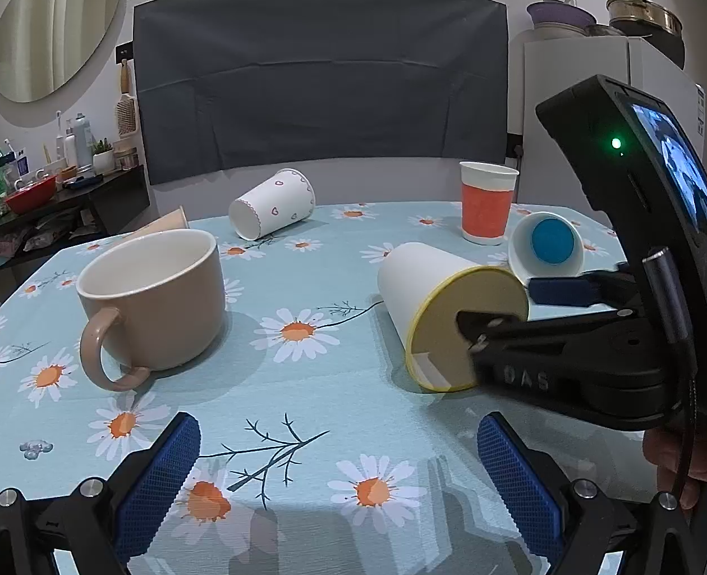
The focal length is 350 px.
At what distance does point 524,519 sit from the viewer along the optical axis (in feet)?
0.221

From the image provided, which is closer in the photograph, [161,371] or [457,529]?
[457,529]

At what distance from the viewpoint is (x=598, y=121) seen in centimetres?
7.1

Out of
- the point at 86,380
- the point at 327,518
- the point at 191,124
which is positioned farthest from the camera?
the point at 191,124

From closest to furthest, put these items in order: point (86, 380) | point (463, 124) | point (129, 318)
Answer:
point (129, 318)
point (86, 380)
point (463, 124)

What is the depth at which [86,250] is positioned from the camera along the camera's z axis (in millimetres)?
419

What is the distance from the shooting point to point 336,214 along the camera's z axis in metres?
0.485

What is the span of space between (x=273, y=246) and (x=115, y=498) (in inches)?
13.32

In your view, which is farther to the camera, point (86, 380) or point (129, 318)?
point (86, 380)

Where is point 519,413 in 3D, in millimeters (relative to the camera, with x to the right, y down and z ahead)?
(94, 68, 169)

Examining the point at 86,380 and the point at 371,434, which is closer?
the point at 371,434

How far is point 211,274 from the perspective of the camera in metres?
0.192

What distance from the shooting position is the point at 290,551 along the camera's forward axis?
105 mm

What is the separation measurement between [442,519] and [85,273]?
0.246 meters

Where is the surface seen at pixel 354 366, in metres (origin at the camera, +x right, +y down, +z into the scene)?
(0.001, 0.048, 0.205)

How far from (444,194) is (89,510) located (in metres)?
1.171

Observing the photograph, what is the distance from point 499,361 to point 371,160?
97.8 centimetres

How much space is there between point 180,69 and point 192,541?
3.514 ft

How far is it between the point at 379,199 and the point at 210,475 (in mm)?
1017

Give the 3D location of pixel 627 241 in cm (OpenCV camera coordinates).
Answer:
(8.2, -1.6, 7.9)

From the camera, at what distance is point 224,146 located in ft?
2.948

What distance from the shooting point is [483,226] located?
378 millimetres

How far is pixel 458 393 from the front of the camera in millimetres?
185
